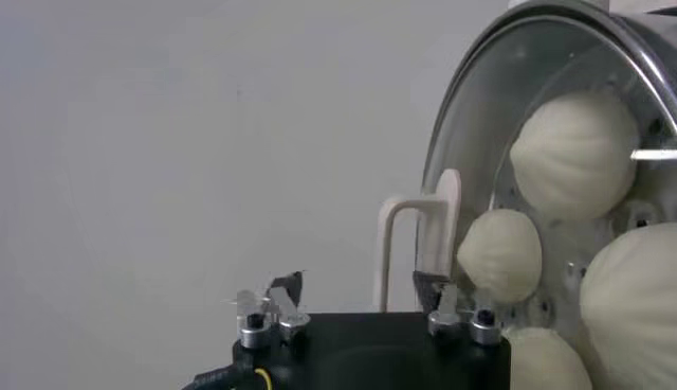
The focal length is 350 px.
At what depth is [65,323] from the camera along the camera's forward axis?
56.4 cm

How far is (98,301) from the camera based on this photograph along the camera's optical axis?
560 mm

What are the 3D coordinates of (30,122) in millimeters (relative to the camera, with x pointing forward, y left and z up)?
(529, 479, 116)

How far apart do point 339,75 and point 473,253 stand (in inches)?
13.70

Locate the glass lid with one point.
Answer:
[464, 128]

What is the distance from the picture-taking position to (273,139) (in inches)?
20.95

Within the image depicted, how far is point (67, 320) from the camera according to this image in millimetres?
563

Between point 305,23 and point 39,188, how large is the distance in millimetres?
488

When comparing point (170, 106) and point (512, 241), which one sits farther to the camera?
point (170, 106)

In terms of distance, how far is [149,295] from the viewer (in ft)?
1.839

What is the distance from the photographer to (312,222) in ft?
1.798

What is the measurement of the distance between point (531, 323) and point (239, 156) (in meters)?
0.434

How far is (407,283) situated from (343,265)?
109mm

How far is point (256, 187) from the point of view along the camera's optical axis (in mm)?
539

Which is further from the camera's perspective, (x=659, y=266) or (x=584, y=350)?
(x=584, y=350)

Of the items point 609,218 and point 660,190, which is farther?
point 609,218

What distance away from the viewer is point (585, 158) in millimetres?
202

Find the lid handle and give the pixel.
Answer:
[446,217]

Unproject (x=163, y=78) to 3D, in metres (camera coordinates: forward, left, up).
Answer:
(0.520, 0.269, 0.179)
